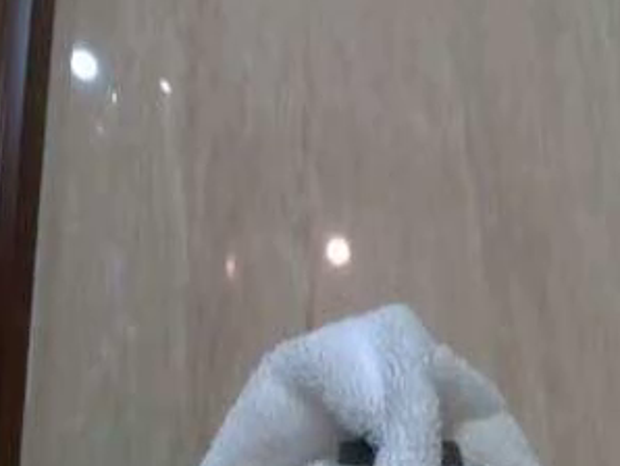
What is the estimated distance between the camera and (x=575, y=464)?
32.4 centimetres

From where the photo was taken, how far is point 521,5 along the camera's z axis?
0.401 meters

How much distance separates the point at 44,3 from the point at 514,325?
0.315 metres

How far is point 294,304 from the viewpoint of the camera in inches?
14.50

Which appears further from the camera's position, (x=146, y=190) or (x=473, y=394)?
(x=146, y=190)

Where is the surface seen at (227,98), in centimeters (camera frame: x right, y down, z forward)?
(-4.8, -6.0, 41.1)

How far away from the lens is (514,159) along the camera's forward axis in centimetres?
37.4

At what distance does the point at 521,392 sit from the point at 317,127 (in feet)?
0.524

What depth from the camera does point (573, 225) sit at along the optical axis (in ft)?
1.176

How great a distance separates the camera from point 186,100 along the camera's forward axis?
1.362 ft

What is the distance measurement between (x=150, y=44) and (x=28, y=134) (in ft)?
0.272

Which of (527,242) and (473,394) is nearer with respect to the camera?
(473,394)

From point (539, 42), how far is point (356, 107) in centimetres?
11.3

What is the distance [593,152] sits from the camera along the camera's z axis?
1.207 feet

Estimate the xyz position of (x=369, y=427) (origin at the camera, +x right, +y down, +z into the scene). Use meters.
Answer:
(0.018, 0.044, 0.204)

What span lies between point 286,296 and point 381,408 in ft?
0.569

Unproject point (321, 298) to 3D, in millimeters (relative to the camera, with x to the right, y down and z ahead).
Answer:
(7, 27, 367)

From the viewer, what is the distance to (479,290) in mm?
356

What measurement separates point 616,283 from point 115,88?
304 mm

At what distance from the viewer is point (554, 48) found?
15.36 inches
